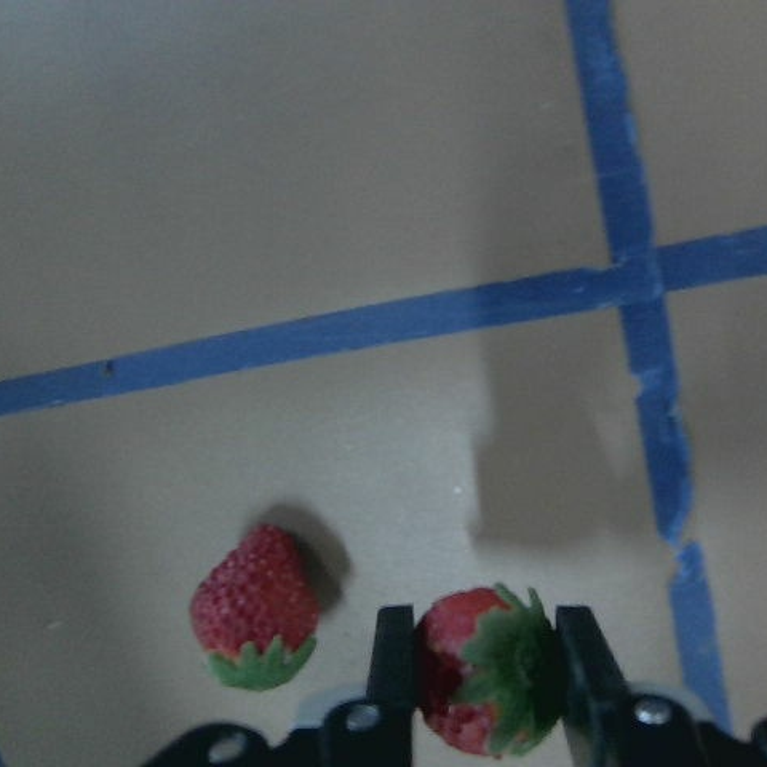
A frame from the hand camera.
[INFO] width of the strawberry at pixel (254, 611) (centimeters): 2.9
